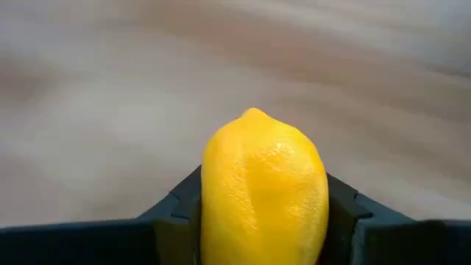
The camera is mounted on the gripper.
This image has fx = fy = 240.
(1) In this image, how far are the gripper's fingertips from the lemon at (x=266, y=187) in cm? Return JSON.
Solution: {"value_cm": 3.9}
